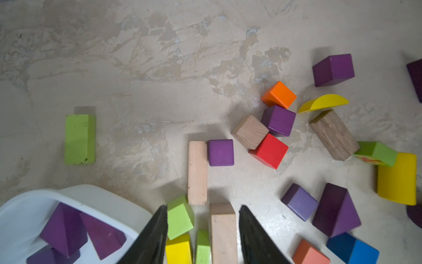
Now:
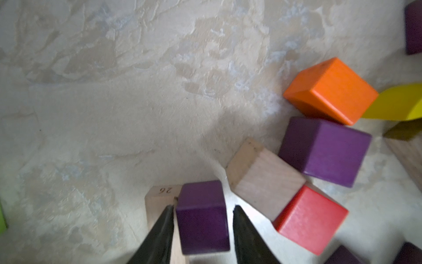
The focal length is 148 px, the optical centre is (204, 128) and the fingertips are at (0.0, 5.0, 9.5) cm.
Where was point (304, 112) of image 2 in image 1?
[269, 105]
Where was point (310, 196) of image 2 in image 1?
[270, 137]
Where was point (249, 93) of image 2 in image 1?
[244, 96]
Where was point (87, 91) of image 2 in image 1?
[162, 86]
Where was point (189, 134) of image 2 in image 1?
[213, 113]
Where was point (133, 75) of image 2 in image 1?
[188, 81]
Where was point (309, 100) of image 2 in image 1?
[270, 97]
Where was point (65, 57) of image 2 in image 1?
[154, 69]
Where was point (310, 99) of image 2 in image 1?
[270, 96]
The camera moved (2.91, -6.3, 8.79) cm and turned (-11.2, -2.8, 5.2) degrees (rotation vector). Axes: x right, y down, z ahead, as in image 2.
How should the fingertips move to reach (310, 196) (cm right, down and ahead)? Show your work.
Match in image 1: (270, 137)
Lens distortion: small
With the camera's turn undone = (270, 137) rotated by (11.2, 2.8, -5.2) degrees = (279, 101)
Shift in y = 101 - 196 = -95 px
Pixels from centre = 101 - 128 = -27 px
Depth = (focal length * move down - pixels from centre * move ahead) / shift = (148 * (-6.3) - (-27) * 8.79) / (-95) = (-932.4 - (-237.33)) / (-95) = -695.07 / (-95) = 7.3 cm
Right of the camera ≈ 5.3 cm
Down from the camera ≈ 3.2 cm
From the fingertips = (right, down, depth) - fingertips = (5.3, 3.2, 7.3) - (0.0, 5.0, 9.5) = (5.3, -1.8, -2.2) cm
Between the fingers? no
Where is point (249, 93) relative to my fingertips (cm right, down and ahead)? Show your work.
Match in image 1: (244, 96)
Lens distortion: small, but non-square pixels can throw off triangulation
Estimated depth ≈ 9.9 cm
Right of the camera ≈ 3.0 cm
Down from the camera ≈ -2.2 cm
From the fingertips = (right, down, depth) - fingertips = (3.0, -2.2, 9.9) - (0.0, 5.0, 9.5) = (3.0, -7.2, 0.4) cm
Between the fingers? no
